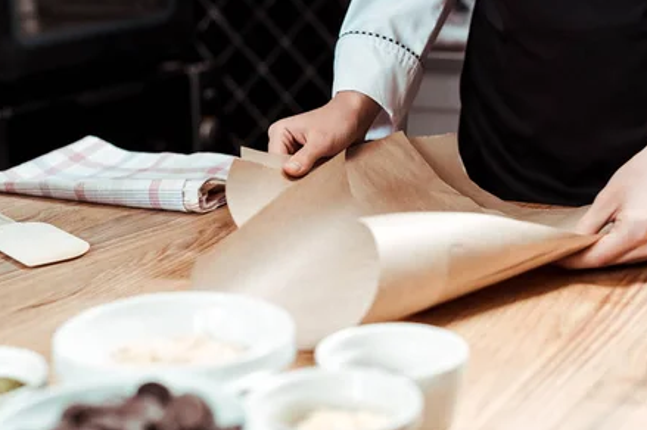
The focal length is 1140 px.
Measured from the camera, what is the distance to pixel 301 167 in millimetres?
1248

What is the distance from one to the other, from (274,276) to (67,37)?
1.31m

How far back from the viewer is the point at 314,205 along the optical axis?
1.10 m

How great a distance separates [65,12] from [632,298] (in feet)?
4.78

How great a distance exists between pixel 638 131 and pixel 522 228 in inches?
19.7

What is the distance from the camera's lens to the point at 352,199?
1148 mm

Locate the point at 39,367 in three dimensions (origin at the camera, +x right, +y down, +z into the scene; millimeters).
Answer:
(-181, 97, 730)

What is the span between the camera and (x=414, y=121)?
7.72ft

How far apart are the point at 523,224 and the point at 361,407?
0.38 m

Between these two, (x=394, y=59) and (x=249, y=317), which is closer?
(x=249, y=317)

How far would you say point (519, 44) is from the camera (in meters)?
1.51

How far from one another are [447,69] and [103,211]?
1.15 metres

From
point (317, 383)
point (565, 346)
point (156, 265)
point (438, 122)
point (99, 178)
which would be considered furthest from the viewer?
point (438, 122)

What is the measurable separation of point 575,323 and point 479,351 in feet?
0.35

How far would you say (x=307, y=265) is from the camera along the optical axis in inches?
38.9

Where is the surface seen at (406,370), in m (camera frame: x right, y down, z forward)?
(0.06, 0.11, 0.80)

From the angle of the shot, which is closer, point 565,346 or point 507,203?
point 565,346

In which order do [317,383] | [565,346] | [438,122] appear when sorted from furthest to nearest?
[438,122]
[565,346]
[317,383]

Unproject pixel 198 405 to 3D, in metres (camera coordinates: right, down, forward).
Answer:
(-0.07, 0.10, 0.62)

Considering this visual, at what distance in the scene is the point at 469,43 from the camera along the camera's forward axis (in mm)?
1627

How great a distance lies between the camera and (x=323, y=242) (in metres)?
1.02

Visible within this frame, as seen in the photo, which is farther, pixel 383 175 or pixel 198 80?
pixel 198 80

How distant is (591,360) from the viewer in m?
0.89
